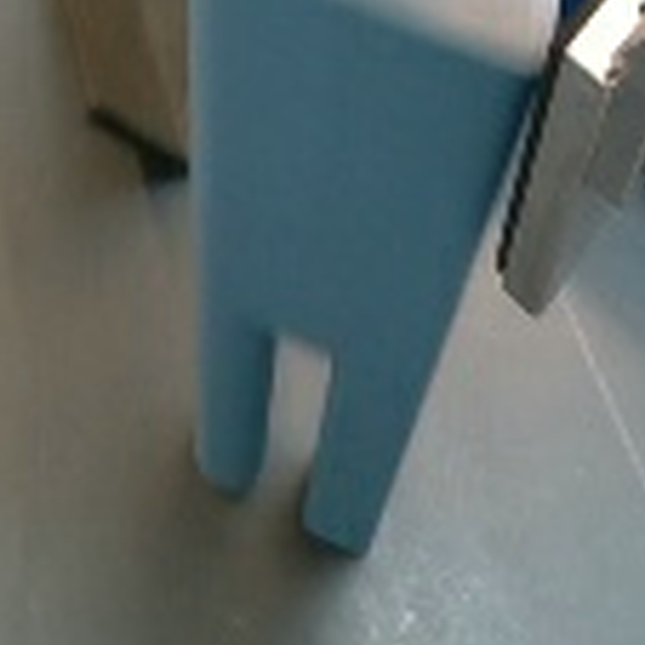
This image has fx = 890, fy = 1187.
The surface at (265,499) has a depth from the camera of 24.5 centimetres.
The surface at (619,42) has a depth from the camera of 11.1 centimetres.
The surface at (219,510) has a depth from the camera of 24.2 centimetres.
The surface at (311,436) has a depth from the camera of 25.3 centimetres.
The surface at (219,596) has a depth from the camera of 23.4 centimetres.
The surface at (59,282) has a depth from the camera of 26.0 centimetres.
